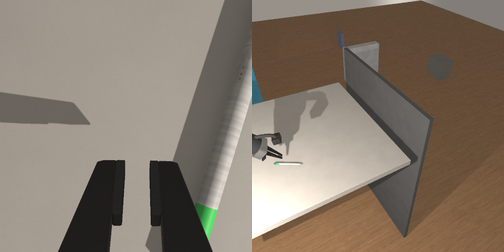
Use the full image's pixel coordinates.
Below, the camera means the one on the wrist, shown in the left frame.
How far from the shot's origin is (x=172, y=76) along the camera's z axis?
107 mm

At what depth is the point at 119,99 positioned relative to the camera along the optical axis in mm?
107

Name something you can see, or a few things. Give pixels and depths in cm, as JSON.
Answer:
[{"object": "pen", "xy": [235, 113], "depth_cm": 9.7}]

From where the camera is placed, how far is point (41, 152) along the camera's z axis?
10.6 cm

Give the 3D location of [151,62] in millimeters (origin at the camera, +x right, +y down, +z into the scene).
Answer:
(9, -23, 108)

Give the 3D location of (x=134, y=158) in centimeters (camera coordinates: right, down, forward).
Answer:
(0.3, 1.1, 10.4)

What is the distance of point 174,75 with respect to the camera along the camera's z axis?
10.7 cm

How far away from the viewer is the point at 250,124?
104 millimetres

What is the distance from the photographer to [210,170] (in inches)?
3.81

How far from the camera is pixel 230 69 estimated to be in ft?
0.349

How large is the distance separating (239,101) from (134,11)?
51 mm

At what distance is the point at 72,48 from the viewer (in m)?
0.110
